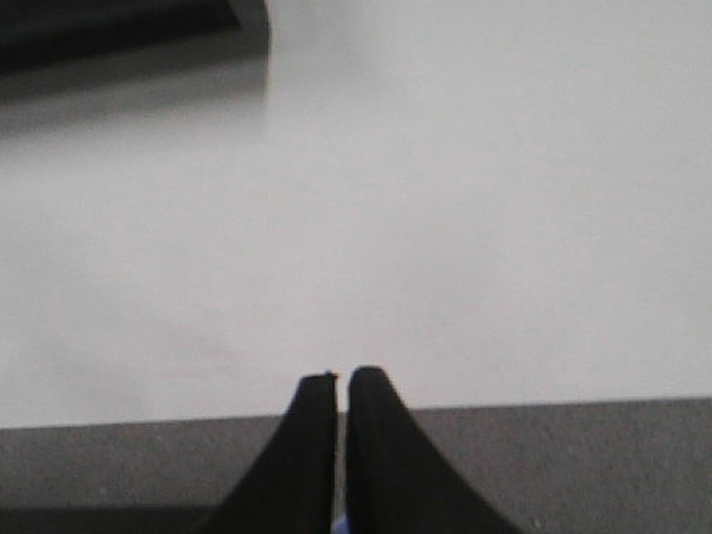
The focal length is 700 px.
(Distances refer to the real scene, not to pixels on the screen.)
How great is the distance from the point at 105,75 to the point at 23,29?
7.2 centimetres

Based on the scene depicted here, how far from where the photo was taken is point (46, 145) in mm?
520

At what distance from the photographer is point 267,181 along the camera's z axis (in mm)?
502

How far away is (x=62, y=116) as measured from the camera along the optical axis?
0.507 meters

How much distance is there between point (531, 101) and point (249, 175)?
0.202 metres

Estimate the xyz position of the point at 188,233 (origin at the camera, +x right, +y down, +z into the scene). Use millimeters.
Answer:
(-128, -26, 533)

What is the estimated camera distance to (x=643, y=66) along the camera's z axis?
0.420 meters

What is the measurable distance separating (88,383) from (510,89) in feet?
1.423

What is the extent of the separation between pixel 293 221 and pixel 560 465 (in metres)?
0.248

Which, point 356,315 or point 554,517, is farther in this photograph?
point 356,315

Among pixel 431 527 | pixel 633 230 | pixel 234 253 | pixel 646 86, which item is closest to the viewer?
pixel 431 527

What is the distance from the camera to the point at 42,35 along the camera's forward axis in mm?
411

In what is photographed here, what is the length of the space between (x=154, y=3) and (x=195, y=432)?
1.168 feet

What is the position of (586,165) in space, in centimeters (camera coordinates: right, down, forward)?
(14.9, -6.6, 45.5)

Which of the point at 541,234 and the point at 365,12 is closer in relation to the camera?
the point at 365,12

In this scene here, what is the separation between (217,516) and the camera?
70 mm

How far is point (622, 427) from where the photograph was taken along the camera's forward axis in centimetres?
50.1

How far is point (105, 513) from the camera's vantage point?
52.2 centimetres

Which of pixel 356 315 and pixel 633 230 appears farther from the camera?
pixel 356 315

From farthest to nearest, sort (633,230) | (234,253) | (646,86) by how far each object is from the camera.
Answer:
1. (234,253)
2. (633,230)
3. (646,86)

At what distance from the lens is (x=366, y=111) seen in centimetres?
46.5

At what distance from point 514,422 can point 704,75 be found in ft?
0.881

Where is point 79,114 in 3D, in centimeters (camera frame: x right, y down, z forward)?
(-20.0, -11.1, 50.4)
